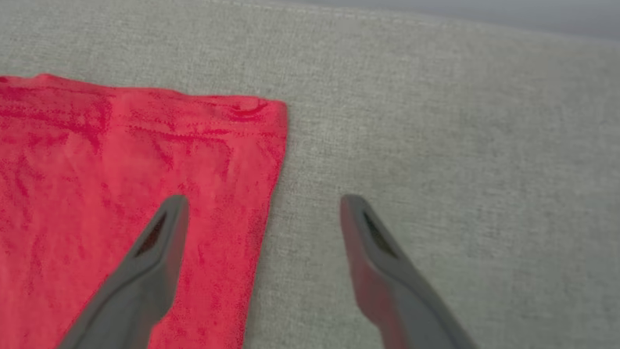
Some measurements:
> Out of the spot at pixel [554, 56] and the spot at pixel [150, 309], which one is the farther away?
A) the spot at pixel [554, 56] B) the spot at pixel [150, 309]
A
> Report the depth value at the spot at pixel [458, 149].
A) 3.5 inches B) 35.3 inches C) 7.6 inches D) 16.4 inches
C
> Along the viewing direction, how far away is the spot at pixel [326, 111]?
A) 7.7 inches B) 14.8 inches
A
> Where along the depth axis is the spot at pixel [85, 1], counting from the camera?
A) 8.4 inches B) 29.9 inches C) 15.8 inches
A
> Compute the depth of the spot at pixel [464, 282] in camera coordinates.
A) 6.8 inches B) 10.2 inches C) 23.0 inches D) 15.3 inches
A
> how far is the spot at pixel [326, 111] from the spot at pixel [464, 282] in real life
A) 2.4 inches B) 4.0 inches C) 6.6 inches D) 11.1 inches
B
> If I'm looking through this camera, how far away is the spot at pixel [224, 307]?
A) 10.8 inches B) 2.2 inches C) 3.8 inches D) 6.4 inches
D
